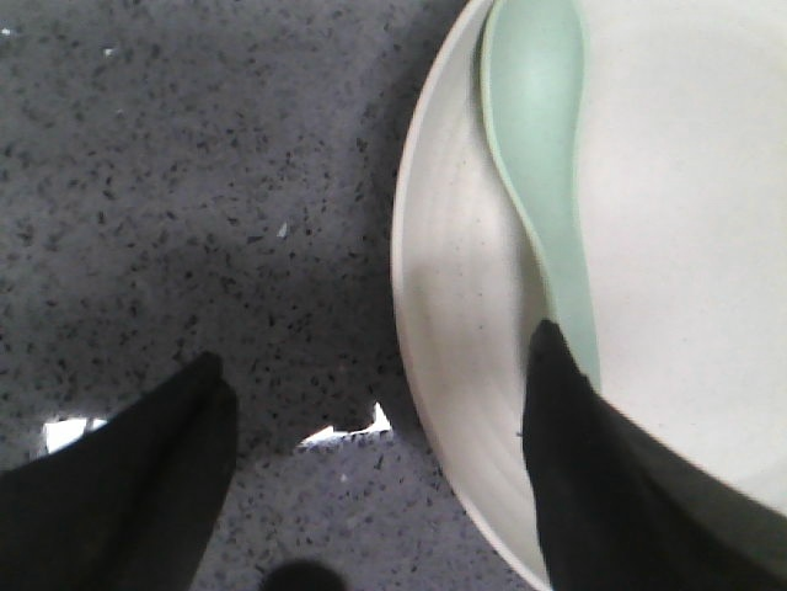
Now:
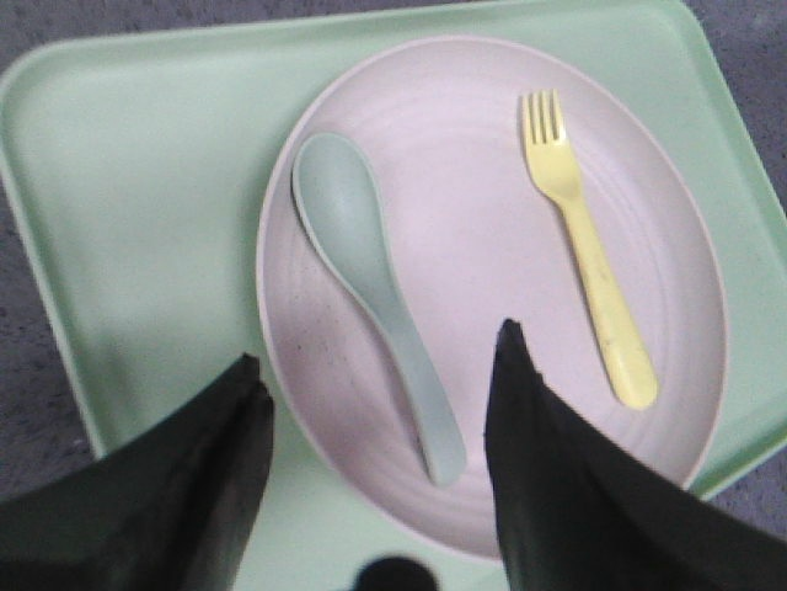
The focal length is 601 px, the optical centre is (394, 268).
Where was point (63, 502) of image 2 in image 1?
on the gripper
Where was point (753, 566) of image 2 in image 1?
on the gripper
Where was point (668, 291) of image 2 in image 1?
out of view
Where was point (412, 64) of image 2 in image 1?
out of view
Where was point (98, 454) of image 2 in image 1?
out of view
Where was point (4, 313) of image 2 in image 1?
out of view
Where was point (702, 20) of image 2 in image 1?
out of view
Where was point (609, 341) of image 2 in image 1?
out of view
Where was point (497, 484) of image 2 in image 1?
on the gripper
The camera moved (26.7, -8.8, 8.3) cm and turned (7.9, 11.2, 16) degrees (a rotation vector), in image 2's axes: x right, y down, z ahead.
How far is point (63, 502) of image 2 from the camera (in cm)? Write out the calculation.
Same point in image 1: it moves with the camera, so can't triangulate
Depth ≈ 7.0 cm
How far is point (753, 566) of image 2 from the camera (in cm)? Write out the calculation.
Same point in image 1: it moves with the camera, so can't triangulate
Depth ≈ 6.0 cm
